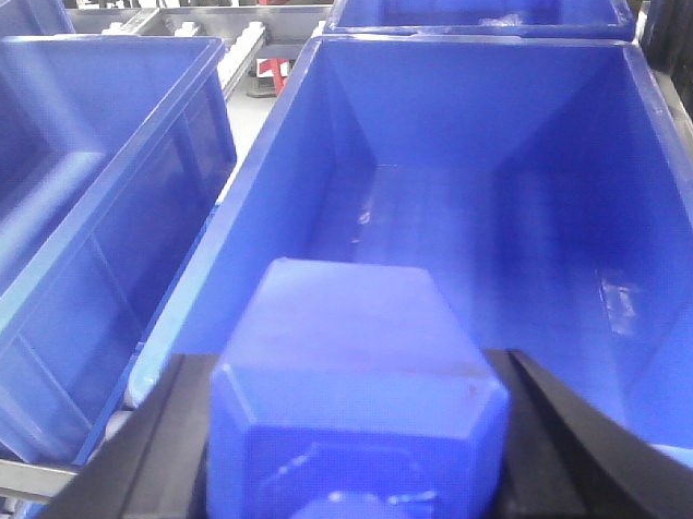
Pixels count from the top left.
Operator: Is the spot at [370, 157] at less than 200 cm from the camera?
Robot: yes
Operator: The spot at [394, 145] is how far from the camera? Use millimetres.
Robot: The depth is 685 mm.
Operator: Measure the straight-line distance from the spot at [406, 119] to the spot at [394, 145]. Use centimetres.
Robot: ~4 cm
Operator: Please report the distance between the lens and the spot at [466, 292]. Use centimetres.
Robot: Looks like 55 cm.
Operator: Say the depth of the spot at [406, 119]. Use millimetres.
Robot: That's 658 mm.
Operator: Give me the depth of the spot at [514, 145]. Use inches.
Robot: Roughly 26 in from the viewpoint.
